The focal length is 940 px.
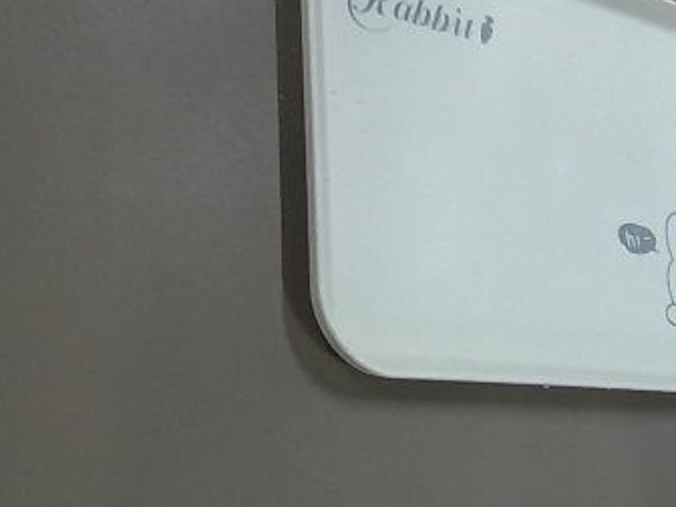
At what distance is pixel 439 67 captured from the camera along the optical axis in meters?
0.438

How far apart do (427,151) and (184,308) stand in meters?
0.143

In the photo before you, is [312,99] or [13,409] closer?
[13,409]

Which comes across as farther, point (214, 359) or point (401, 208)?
point (401, 208)

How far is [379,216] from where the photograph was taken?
0.397 metres

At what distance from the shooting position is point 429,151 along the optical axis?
0.422 meters

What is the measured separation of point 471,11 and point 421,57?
4.6 centimetres

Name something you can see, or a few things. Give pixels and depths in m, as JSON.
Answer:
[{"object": "tray", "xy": [522, 228], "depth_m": 0.443}]

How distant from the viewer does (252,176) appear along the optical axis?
368mm

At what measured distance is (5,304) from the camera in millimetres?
300

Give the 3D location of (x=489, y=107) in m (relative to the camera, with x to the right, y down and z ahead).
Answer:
(0.072, -0.069, 0.451)

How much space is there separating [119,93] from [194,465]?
0.455 feet

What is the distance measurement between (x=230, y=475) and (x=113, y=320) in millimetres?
69

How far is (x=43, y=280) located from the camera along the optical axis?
1.015 feet

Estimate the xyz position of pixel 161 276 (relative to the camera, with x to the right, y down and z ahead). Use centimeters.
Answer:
(-6.4, 0.8, 33.5)

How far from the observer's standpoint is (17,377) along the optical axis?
0.297 meters

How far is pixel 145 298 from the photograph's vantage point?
1.080 feet

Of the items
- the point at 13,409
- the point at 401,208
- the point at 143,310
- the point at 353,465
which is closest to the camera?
the point at 13,409
